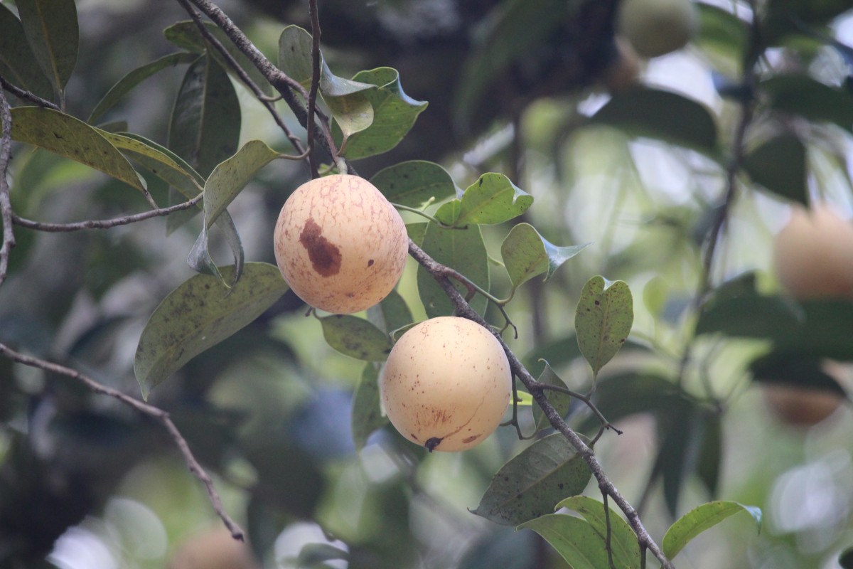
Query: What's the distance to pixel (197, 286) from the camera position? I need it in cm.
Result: 55.8 centimetres
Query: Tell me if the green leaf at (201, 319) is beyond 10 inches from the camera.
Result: yes
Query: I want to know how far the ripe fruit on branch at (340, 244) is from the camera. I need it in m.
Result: 0.500 metres
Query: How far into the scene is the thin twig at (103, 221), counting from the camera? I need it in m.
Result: 0.529 metres
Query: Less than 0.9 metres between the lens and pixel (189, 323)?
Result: yes
